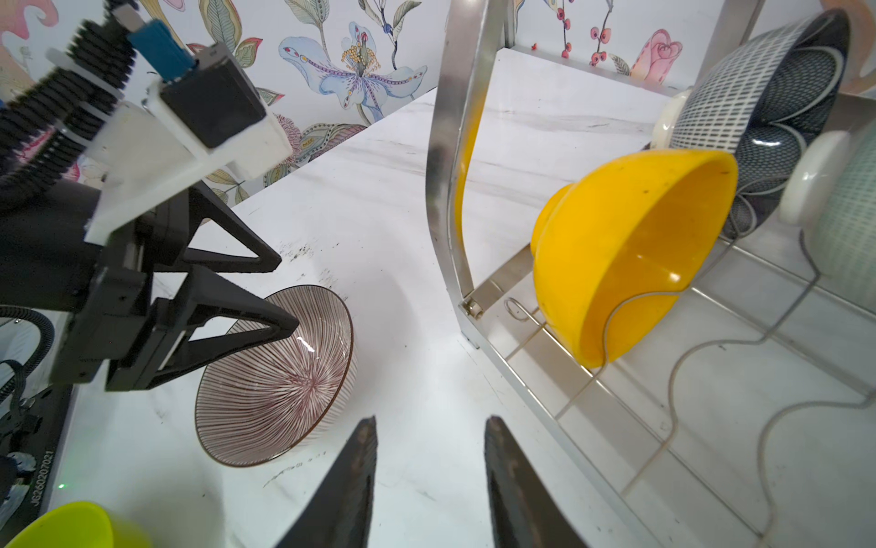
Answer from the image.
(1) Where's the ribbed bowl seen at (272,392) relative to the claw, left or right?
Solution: I'm going with left.
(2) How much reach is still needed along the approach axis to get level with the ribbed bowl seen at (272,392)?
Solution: Estimated 11.0cm.
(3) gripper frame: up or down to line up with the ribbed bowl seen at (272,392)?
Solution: Shift down.
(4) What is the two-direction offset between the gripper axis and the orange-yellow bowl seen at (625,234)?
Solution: The gripper should go 7.7cm right and 4.3cm up.
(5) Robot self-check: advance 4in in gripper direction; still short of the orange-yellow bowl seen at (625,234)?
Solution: no
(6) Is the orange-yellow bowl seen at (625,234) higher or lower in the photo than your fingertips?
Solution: The orange-yellow bowl seen at (625,234) is higher in the photo.
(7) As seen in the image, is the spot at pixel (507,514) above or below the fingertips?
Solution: In the image, the spot at pixel (507,514) is below the fingertips.
